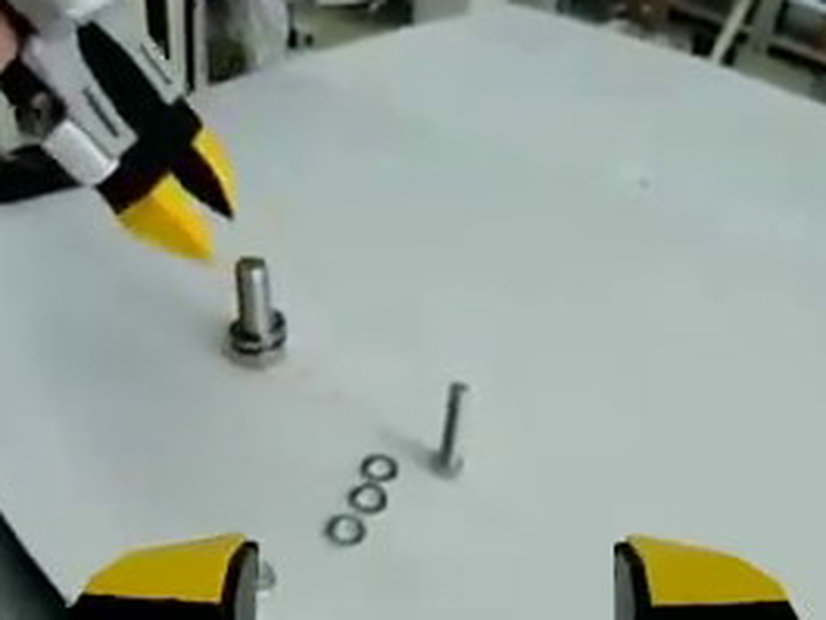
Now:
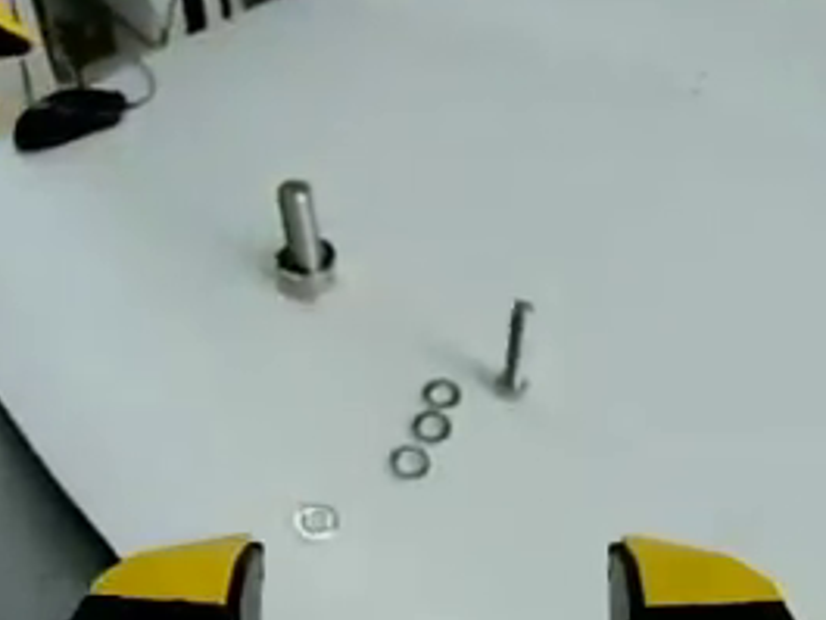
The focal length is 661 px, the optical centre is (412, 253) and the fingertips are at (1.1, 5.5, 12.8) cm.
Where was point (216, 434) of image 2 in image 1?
[163, 492]
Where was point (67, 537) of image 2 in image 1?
[15, 578]
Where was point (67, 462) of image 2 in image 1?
[18, 507]
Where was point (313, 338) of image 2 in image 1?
[259, 409]
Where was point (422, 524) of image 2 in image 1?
[360, 591]
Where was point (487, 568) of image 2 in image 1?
out of view
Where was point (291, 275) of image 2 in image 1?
[241, 346]
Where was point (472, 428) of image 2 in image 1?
[408, 502]
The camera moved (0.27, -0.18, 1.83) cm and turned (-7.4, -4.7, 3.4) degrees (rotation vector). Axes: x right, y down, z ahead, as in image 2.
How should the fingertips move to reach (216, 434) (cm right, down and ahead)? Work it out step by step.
Match in image 1: (163, 492)
Lens distortion: too large to triangulate
Depth: about 30.4 cm
Right of the camera: about -9.6 cm
Down from the camera: about 8.9 cm
Offset = (right, down, depth) - fingertips = (-9.6, 8.9, 30.4) - (1.1, 5.5, 12.8) = (-10.7, 3.4, 17.6) cm
Between the fingers? no
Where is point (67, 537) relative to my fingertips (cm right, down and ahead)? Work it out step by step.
Match in image 1: (15, 578)
Lens distortion: too large to triangulate
Depth: about 26.6 cm
Right of the camera: about -16.7 cm
Down from the camera: about 13.8 cm
Offset = (right, down, depth) - fingertips = (-16.7, 13.8, 26.6) - (1.1, 5.5, 12.8) = (-17.8, 8.3, 13.8) cm
Between the fingers? no
